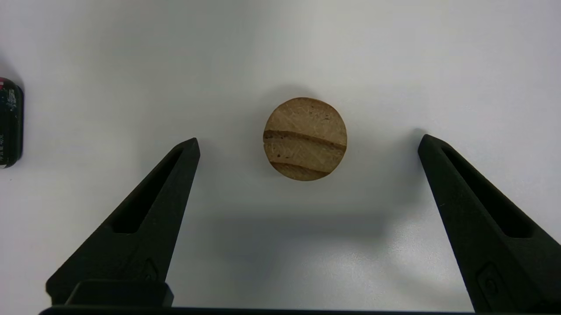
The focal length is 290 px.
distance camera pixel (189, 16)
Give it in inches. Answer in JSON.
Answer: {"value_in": 5}
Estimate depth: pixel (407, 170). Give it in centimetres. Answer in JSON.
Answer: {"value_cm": 13}
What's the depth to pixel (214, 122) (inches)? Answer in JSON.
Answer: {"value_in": 5}
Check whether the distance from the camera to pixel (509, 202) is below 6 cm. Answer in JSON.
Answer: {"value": false}
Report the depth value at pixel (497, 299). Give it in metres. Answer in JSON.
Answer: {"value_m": 0.07}
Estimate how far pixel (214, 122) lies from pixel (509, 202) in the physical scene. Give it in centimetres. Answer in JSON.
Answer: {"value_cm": 11}
